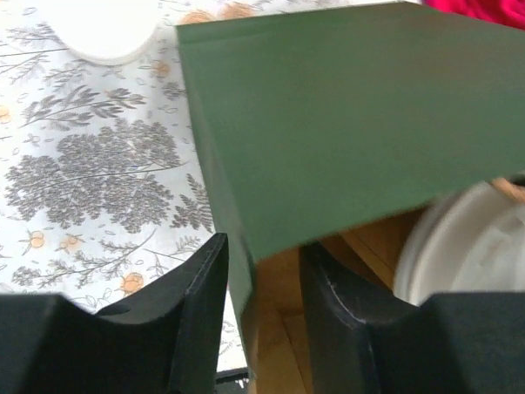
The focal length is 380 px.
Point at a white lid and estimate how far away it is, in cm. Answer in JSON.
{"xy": [98, 10], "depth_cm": 32.1}
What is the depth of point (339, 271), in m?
0.100
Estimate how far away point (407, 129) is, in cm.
14.7
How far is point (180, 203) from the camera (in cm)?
36.2
